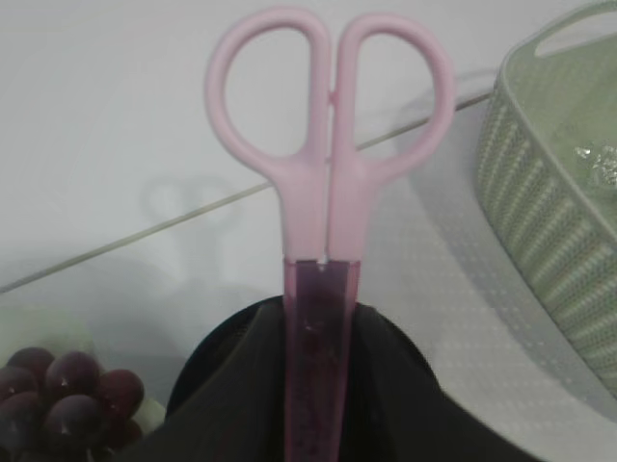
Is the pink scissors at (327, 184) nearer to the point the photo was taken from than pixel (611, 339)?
yes

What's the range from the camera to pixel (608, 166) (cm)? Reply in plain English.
The camera is separated from pixel (608, 166) by 26.8 centimeters.

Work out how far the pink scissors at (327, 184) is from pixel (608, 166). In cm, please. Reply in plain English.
The distance from the pink scissors at (327, 184) to pixel (608, 166) is 23.4 centimeters.

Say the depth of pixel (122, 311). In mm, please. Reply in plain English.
The distance between the lens and pixel (122, 311) is 258 millimeters.

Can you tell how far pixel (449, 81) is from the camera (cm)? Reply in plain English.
The camera is separated from pixel (449, 81) by 10.0 centimeters.

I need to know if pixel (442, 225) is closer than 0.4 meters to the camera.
yes

